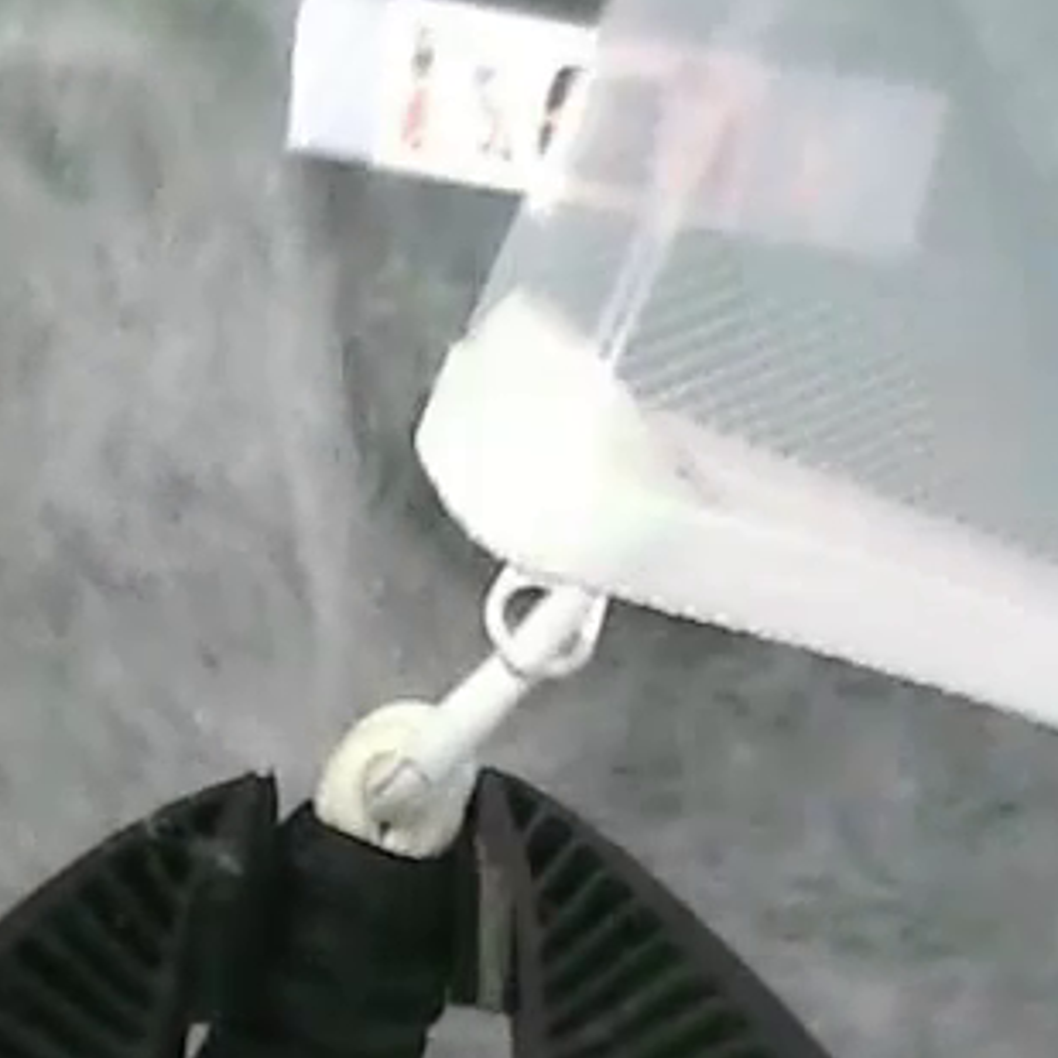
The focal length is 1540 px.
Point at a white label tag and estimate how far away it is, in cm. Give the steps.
Position in the image: (439, 94)
Edge pixels: (294, 64), (930, 184)
Size in the image = sqrt((930 - 294)^2 + (184 - 64)^2) = 647 px
True size: about 6.6 cm
Distance from the camera = focal length * true size / size in the image = 1540 * 6.6 / 647 = 15.7 cm
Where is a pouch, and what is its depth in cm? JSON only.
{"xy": [1042, 265], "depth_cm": 16.1}
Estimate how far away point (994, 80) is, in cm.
15.5
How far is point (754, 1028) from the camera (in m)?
0.10
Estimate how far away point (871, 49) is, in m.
0.15
